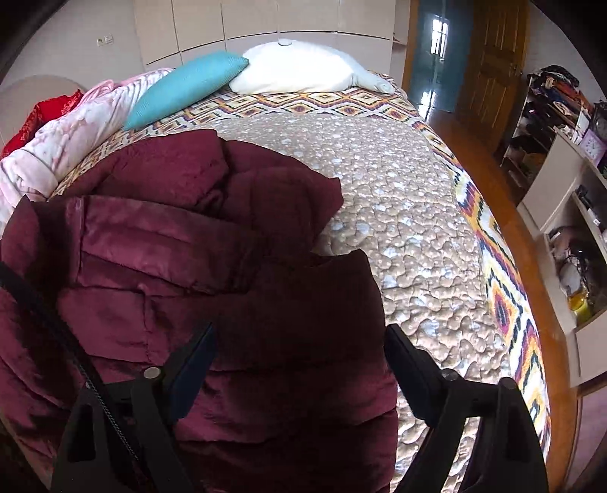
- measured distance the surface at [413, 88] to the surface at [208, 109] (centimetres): 258
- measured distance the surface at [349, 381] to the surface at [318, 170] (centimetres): 26
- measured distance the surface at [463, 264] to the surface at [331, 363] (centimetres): 18
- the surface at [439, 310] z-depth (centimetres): 18
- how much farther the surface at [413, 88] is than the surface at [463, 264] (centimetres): 168
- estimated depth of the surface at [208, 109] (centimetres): 53
